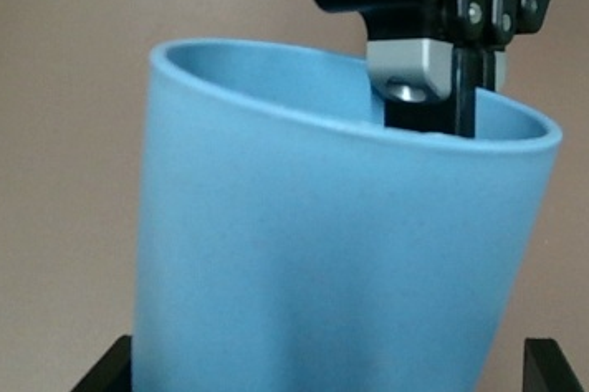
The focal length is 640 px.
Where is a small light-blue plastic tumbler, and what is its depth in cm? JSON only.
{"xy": [331, 253], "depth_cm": 11.1}
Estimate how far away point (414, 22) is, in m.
0.15
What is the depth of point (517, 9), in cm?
18.6
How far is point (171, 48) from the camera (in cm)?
13.1
